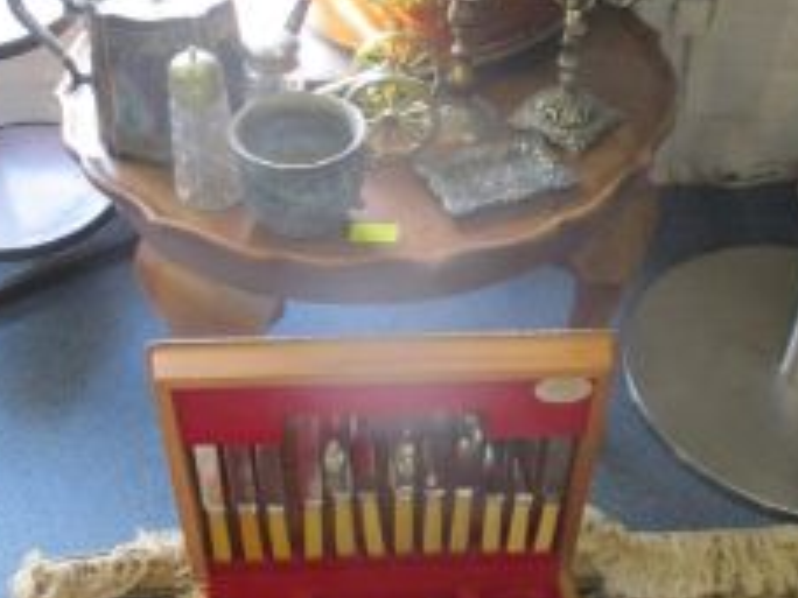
1. The box lid at (383, 445): how long? In m, please.
Approximately 0.36 m.
2. Please tell me the depth of the pewter teapot as seen from the camera. In m, please.
Approximately 1.21 m.
3. From this vantage point, how far off is the box lid at (383, 445)? In m, please.
Approximately 1.20 m.
